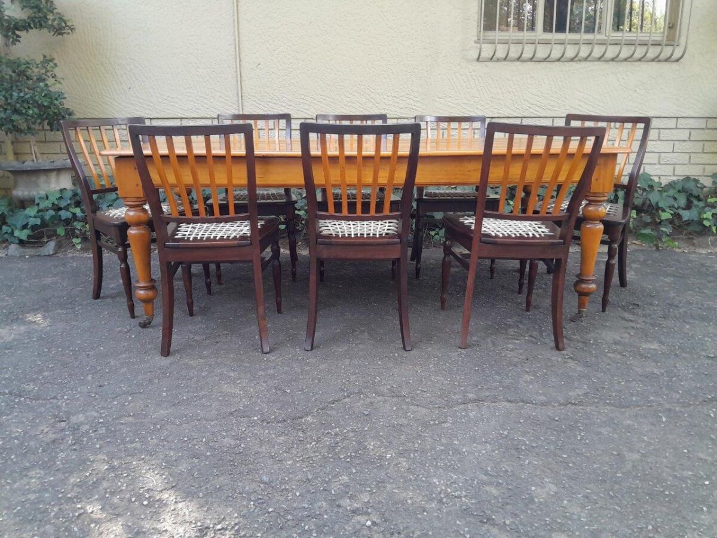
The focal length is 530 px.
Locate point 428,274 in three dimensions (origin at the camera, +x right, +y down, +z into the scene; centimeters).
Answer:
(47, 3, 359)

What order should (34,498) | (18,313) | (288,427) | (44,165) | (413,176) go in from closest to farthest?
(34,498)
(288,427)
(413,176)
(18,313)
(44,165)

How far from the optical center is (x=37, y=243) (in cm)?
429

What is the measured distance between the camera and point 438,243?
14.5 feet

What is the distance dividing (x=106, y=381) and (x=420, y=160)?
65.1 inches

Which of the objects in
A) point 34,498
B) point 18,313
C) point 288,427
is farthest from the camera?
point 18,313

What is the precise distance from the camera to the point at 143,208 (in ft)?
8.33

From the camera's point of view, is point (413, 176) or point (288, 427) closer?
point (288, 427)

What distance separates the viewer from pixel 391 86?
438 centimetres

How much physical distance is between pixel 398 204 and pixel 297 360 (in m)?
1.69

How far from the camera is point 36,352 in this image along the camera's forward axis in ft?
7.95

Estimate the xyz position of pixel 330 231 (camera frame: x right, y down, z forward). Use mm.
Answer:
(-128, -168, 2410)

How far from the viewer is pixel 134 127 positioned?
205 cm

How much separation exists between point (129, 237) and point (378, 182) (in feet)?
3.99

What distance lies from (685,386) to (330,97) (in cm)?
332

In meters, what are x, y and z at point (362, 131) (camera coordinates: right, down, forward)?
(0.02, -0.53, 2.06)

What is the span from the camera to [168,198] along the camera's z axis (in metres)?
2.29

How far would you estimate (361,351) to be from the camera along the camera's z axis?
7.92 feet

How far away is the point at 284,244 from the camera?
14.5 ft

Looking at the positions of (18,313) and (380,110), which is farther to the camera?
(380,110)

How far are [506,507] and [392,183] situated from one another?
1307 mm

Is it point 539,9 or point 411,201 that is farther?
point 539,9

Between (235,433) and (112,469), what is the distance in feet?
1.26
